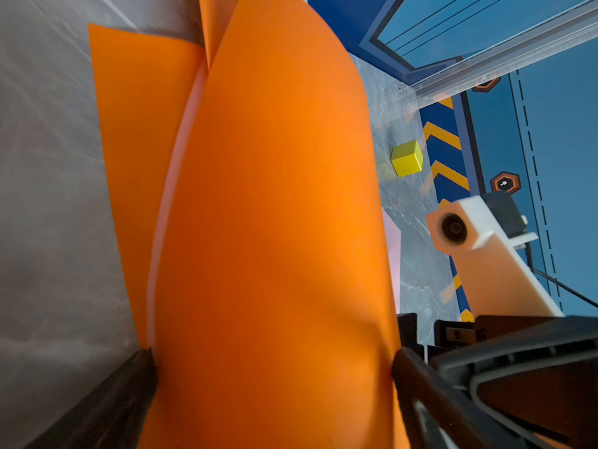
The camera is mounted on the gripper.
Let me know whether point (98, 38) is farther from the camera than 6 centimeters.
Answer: yes
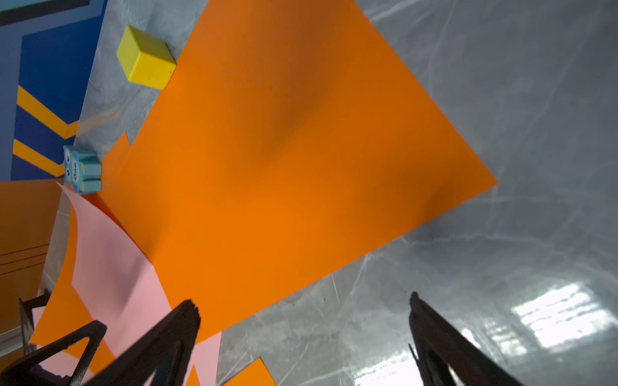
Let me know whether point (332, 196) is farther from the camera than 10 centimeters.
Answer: yes
